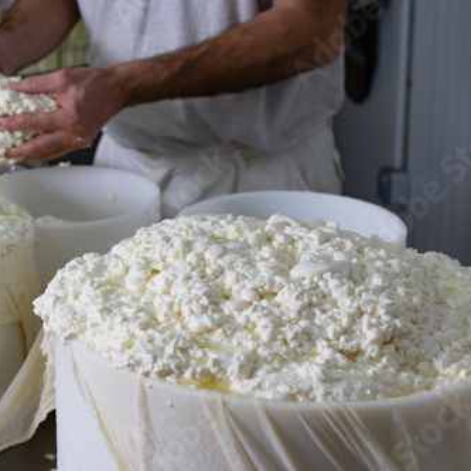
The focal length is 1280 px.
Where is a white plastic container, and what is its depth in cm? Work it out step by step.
Location: (310, 211)
Opposite edges: (185, 208), (403, 222)
Size in pixels = sqrt((403 - 185)^2 + (222 - 208)^2) = 218 px
Real size ≈ 29.8 cm
Distance from the camera = focal length * real size / size in pixels = 1280 * 29.8 / 218 = 175.0 cm
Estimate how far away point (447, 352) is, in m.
1.271
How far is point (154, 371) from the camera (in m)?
1.249
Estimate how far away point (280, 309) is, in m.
1.296
